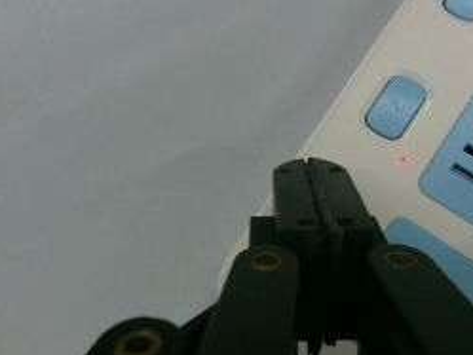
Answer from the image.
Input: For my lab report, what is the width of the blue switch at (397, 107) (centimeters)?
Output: 1.2
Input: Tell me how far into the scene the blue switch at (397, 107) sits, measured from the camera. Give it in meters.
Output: 0.115
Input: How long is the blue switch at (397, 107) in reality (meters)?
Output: 0.018
